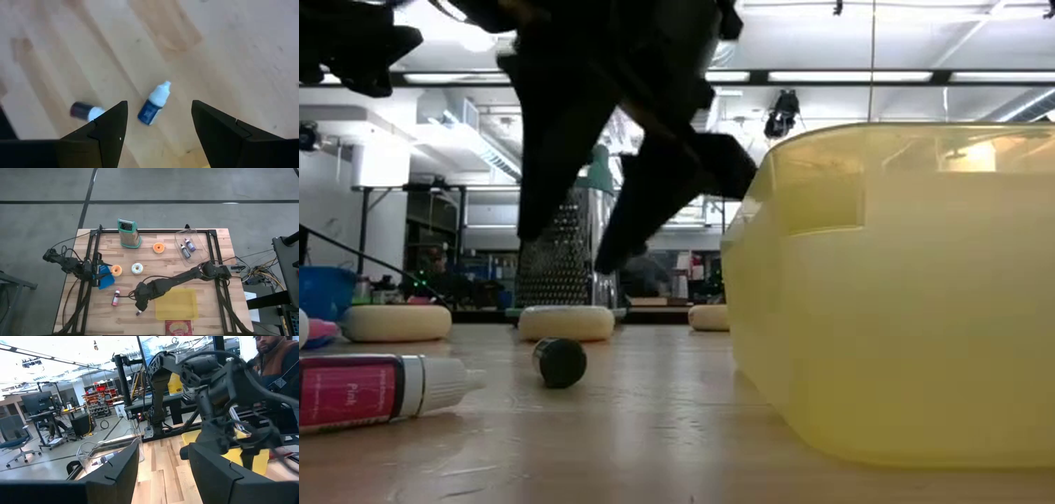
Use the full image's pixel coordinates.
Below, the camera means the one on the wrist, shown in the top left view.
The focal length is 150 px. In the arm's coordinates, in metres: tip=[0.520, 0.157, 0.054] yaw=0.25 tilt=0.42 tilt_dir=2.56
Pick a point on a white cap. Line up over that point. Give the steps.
White cap: at (160, 94)
Where the gripper would land: (173, 97)
Offset right in the picture ≈ -0.010 m
Offset up in the picture ≈ 0.005 m
Picture right, in the arm's axes = (cos(yaw), sin(yaw)) = (cos(0.25), sin(0.25)) = (0.969, 0.247)
Picture up, in the arm's axes = (-sin(yaw), cos(yaw)) = (-0.247, 0.969)
Move = offset right × picture right + offset up × picture up = -0.010 × (0.969, 0.247) + 0.005 × (-0.247, 0.969) = (-0.011, 0.002) m
New position = tip + move = (0.520, 0.157) + (-0.011, 0.002) = (0.509, 0.159) m
Distance to move = √((-0.011)² + 0.002²) = 0.011 m
Lined up before the move (within 0.02 m)? 0.011 < 0.02, so yes
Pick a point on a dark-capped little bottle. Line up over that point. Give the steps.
Dark-capped little bottle: at (86, 111)
Where the gripper would land: (173, 97)
Offset right in the picture ≈ -0.094 m
Offset up in the picture ≈ -0.016 m
Picture right, in the arm's axes = (cos(yaw), sin(yaw)) = (cos(0.25), sin(0.25)) = (0.969, 0.247)
Picture up, in the arm's axes = (-sin(yaw), cos(yaw)) = (-0.247, 0.969)
Move = offset right × picture right + offset up × picture up = -0.094 × (0.969, 0.247) + (-0.016) × (-0.247, 0.969) = (-0.087, -0.039) m
New position = tip + move = (0.520, 0.157) + (-0.087, -0.039) = (0.433, 0.118) m
Distance to move = √((-0.087)² + (-0.039)²) = 0.095 m
Lined up before the move (within 0.02 m)? 0.095 ≥ 0.02, so no
